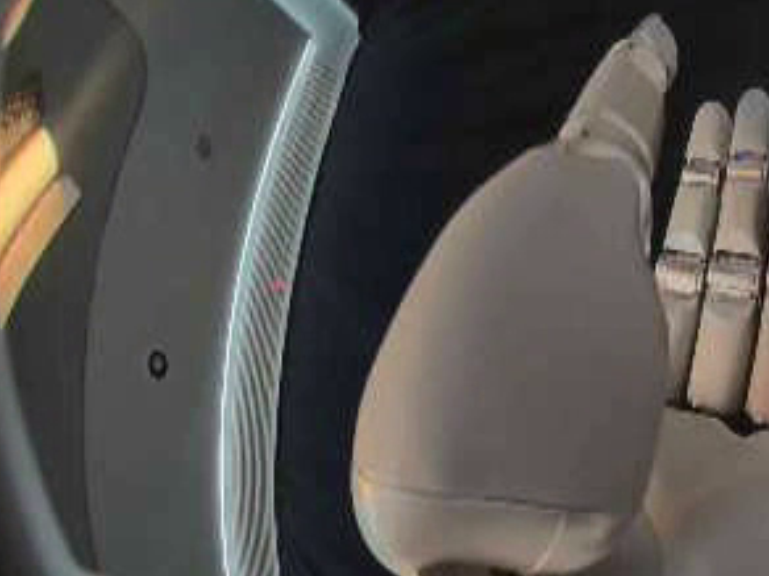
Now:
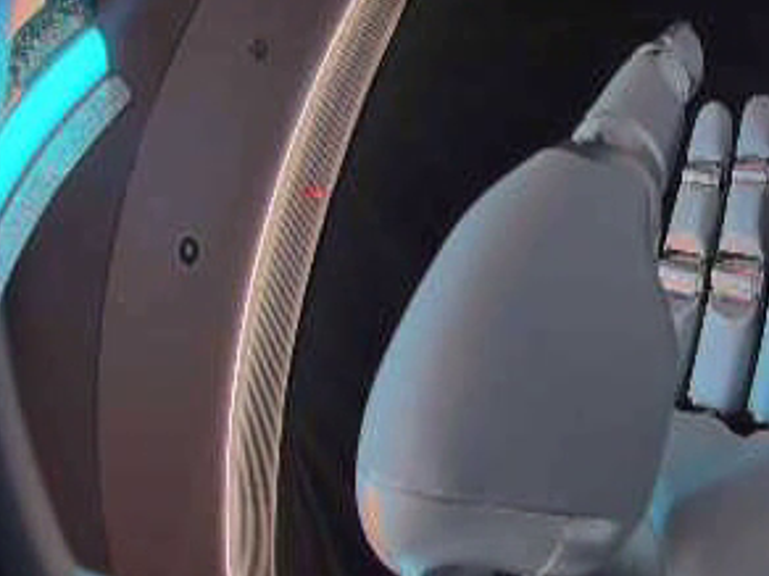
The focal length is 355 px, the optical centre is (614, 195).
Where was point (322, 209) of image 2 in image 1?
[285, 300]
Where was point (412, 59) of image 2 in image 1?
[356, 132]
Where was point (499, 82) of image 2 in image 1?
[442, 138]
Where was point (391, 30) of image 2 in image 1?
[333, 108]
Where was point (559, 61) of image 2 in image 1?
[498, 104]
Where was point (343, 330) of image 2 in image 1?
[321, 420]
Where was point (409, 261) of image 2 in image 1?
[376, 335]
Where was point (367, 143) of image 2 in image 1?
[322, 226]
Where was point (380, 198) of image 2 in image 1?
[341, 278]
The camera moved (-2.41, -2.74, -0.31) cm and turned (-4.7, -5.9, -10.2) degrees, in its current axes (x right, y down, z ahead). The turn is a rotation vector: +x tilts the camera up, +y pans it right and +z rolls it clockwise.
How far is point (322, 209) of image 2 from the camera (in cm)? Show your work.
Same point in image 1: (285, 300)
Lens distortion: too large to triangulate
Depth by eye ≈ 137.9 cm
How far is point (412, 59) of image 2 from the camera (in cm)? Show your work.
Same point in image 1: (356, 132)
Lens distortion: too large to triangulate
Depth by eye ≈ 136.6 cm
